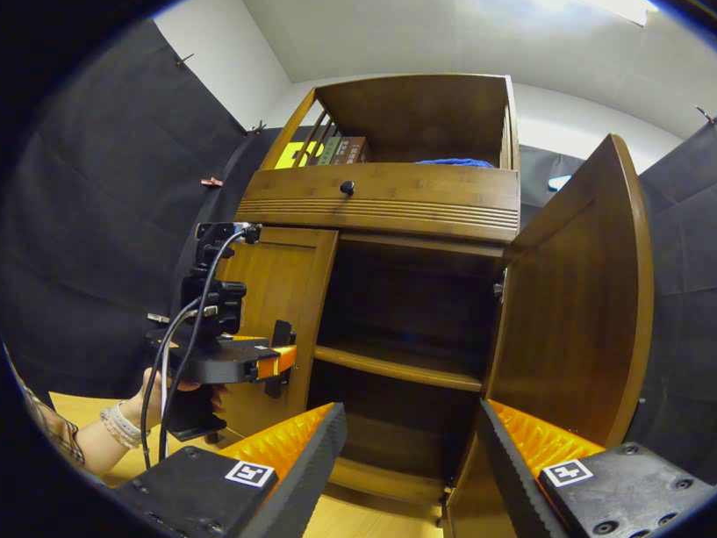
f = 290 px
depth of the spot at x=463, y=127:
730 mm
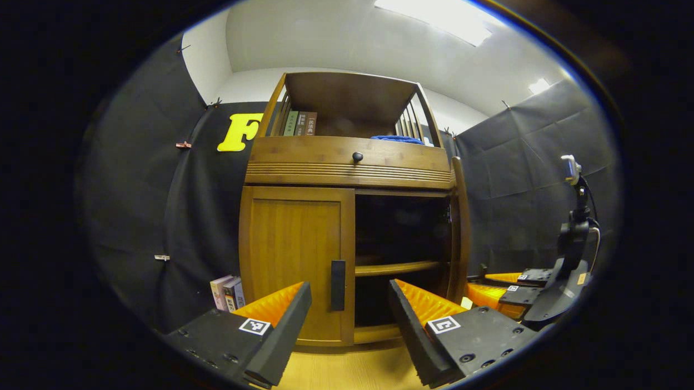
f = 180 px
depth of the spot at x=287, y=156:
430 mm
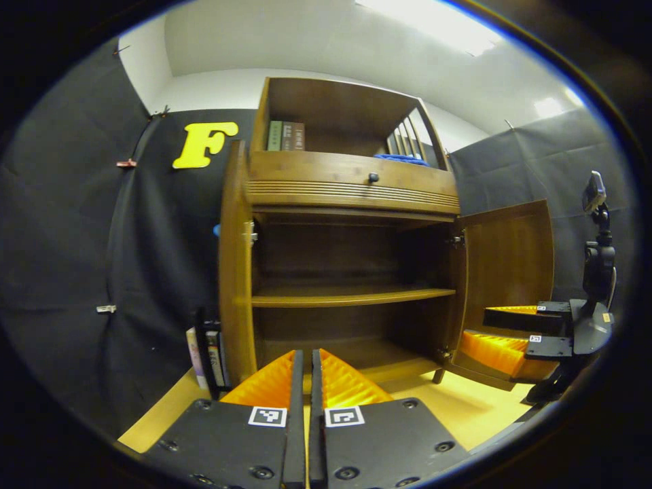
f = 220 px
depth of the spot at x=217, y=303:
793 mm
